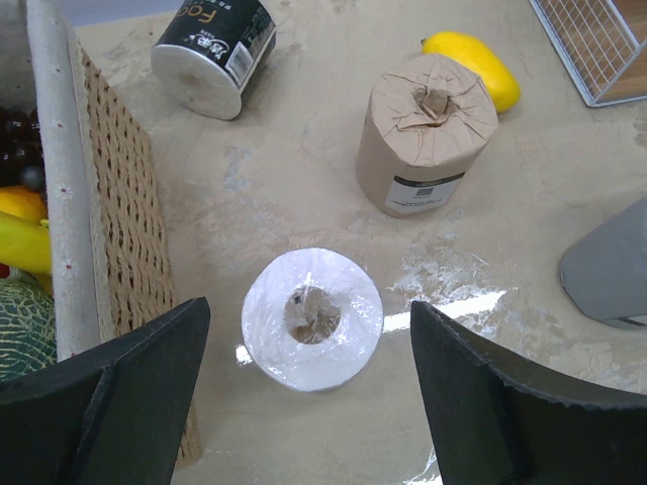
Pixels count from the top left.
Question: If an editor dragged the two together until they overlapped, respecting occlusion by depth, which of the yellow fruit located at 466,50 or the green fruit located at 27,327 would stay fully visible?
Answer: The green fruit.

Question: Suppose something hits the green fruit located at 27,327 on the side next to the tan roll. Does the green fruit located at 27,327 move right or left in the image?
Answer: Left.

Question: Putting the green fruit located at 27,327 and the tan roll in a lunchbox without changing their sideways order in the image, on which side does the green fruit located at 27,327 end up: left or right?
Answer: Left.

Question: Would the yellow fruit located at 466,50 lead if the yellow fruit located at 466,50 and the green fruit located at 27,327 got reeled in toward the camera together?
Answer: No.

